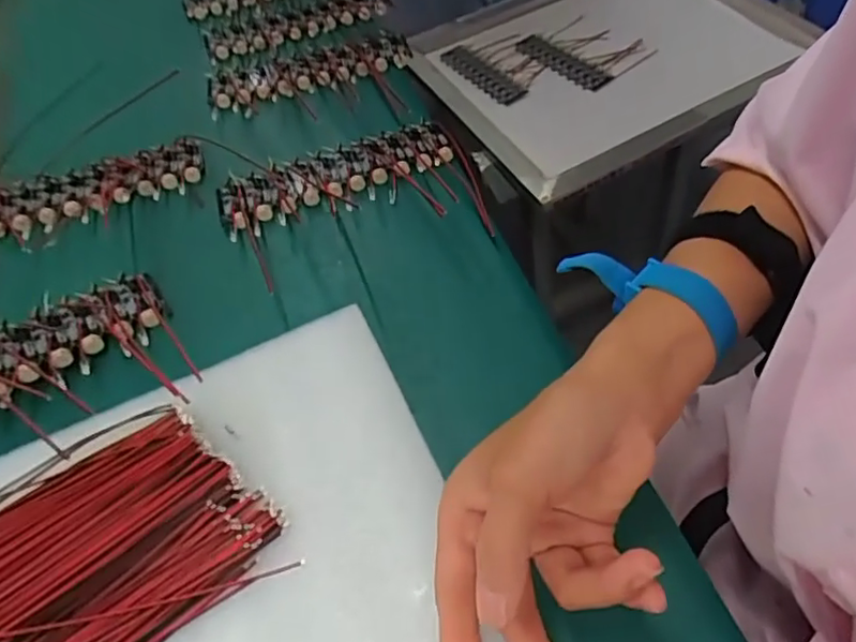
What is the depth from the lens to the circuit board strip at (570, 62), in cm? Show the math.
Edge pixels: (520, 40), (606, 84)
Physical size across the line of sight ≈ 14.6 cm
Apparent size = √((606 - 520)² + (84 - 40)²) = 97 px
Focal length ≈ 640 px
Depth = focal length · physical size / apparent size = 640 · 14.6 / 97 = 96.3 cm
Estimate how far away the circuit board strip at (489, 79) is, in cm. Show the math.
Edge pixels: (449, 49), (518, 100)
Physical size across the line of sight ≈ 12.8 cm
Apparent size = √((518 - 449)² + (100 - 49)²) = 86 px
Depth = focal length · physical size / apparent size = 640 · 12.8 / 86 = 95.3 cm
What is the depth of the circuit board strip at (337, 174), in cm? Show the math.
Edge pixels: (219, 214), (454, 148)
Physical size across the line of sight ≈ 16.8 cm
Apparent size = √((454 - 219)² + (214 - 148)²) = 244 px
Depth = focal length · physical size / apparent size = 640 · 16.8 / 244 = 44.1 cm
